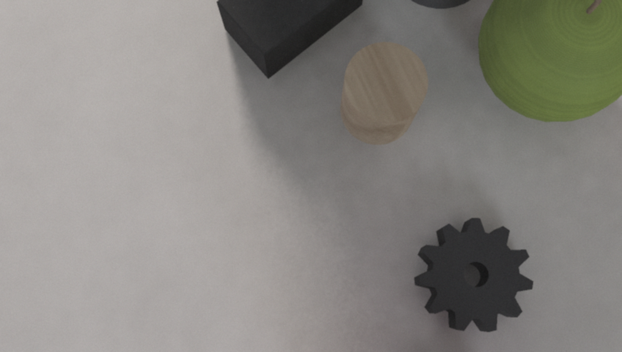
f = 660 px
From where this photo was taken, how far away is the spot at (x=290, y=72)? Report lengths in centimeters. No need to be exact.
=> 36
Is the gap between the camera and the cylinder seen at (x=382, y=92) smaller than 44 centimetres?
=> yes
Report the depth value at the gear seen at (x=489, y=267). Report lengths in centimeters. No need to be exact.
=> 32
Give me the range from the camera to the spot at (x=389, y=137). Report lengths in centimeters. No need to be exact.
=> 34
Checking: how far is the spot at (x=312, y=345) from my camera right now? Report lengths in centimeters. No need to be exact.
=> 33
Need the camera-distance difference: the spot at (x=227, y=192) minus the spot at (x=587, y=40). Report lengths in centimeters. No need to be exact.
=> 6
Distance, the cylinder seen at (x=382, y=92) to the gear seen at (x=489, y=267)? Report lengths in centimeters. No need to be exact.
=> 10
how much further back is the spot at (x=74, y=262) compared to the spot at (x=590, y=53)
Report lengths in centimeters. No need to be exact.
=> 5
